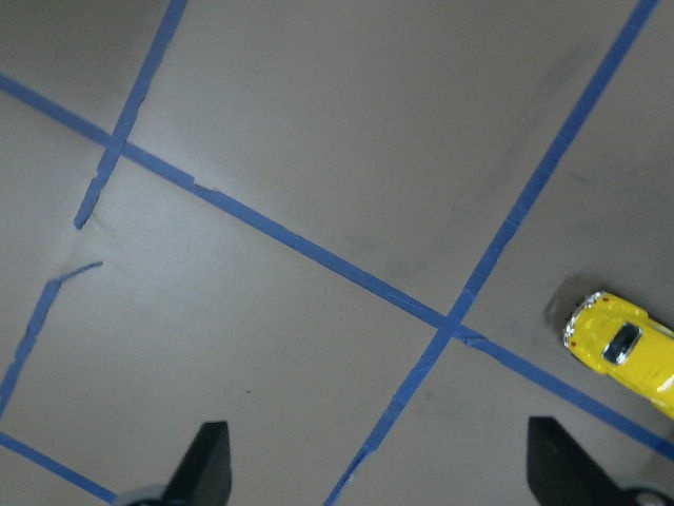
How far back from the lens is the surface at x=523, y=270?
around 31.3 cm
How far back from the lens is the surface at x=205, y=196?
around 31.8 cm
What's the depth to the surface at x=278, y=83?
around 30.1 cm
